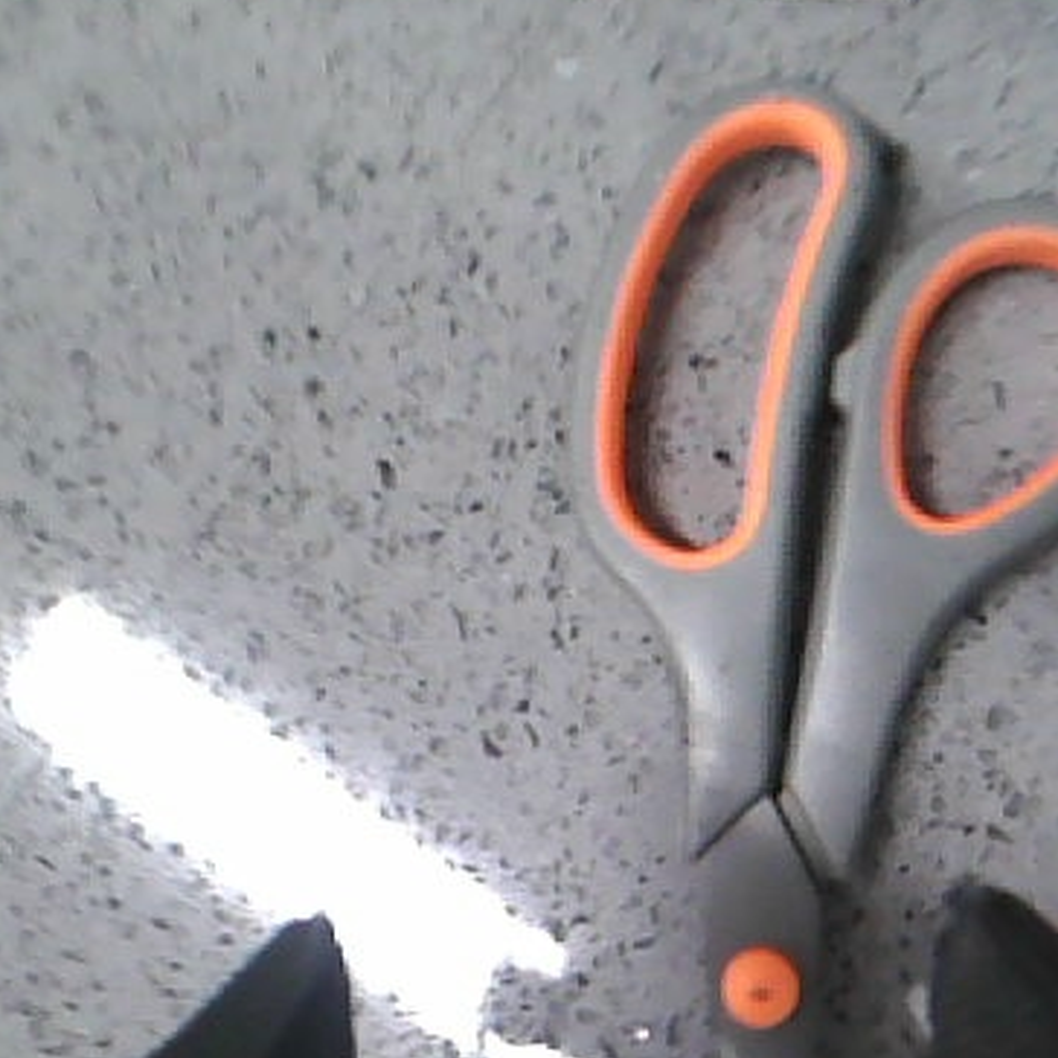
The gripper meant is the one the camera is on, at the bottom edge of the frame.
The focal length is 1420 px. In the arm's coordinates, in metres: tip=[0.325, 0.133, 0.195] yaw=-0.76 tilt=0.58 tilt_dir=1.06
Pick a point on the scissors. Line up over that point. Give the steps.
Scissors: pixel (800, 623)
Spot straight below the gripper: (742, 971)
Error right in the picture ~ 0.010 m
Error up in the picture ~ 0.045 m
Picture right, in the arm's axes = (cos(yaw), sin(yaw)) = (cos(-0.76), sin(-0.76)) = (0.725, -0.689)
Picture up, in the arm's axes = (-sin(yaw), cos(yaw)) = (0.689, 0.725)
Move = error right * picture right + error up * picture up = 0.010 * (0.725, -0.689) + 0.045 * (0.689, 0.725) = (0.038, 0.026) m
New position = tip + move = (0.325, 0.133) + (0.038, 0.026) = (0.363, 0.159) m
Length of the move = sqrt(0.038**2 + 0.026**2) = 0.046 m
Already lined up (within 0.02 m)? 0.046 >= 0.02, so no
